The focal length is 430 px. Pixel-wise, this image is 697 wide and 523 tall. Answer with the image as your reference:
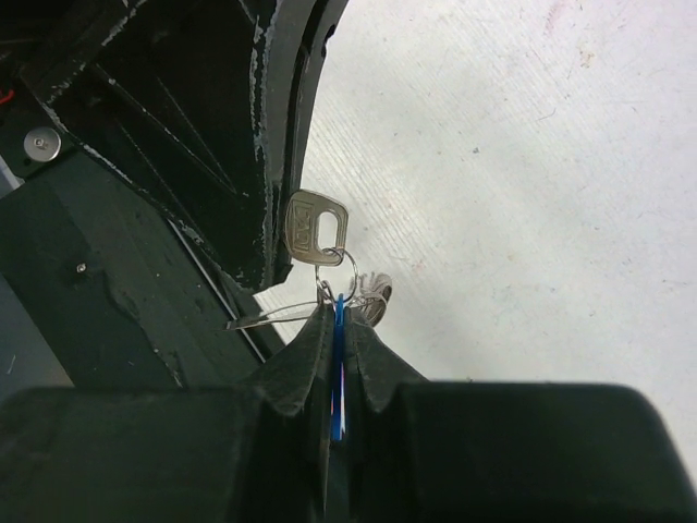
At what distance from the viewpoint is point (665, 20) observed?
0.37 meters

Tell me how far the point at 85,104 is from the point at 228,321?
255 millimetres

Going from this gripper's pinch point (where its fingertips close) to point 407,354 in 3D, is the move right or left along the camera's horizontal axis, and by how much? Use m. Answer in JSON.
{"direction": "right", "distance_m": 0.053}

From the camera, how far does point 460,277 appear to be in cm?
35.2

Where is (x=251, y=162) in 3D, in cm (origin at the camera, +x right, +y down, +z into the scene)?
(-2.6, -2.6, 11.6)

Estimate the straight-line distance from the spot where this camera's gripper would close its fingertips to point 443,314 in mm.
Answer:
219

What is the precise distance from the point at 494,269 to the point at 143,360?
29.6 cm

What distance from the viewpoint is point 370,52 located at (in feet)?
1.19

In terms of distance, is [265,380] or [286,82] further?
[286,82]

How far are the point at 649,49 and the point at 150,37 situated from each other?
0.43 meters

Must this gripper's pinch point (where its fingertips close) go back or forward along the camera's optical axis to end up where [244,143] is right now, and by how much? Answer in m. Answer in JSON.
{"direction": "back", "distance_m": 0.036}

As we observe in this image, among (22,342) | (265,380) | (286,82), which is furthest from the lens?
(22,342)

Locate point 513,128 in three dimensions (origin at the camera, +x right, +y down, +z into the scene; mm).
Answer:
(141, -112, 361)

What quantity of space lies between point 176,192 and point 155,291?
0.808ft

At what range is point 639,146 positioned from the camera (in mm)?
361

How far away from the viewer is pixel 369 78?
362mm

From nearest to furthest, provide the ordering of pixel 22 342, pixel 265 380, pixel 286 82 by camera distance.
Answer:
pixel 265 380
pixel 286 82
pixel 22 342

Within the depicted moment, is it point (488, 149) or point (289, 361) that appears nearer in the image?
point (289, 361)

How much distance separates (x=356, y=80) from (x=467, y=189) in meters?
0.13

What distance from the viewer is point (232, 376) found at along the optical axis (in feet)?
1.13

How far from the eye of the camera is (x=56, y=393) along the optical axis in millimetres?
33

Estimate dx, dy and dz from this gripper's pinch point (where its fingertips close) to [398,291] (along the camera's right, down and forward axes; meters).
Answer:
(0.045, 0.007, 0.202)

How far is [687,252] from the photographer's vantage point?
0.36 meters

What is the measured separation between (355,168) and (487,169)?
11.0cm

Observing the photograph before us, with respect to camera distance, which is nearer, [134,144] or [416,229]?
[134,144]

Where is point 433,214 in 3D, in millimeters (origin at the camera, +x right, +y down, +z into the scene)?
(73, -38, 355)

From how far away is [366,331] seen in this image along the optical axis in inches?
4.45
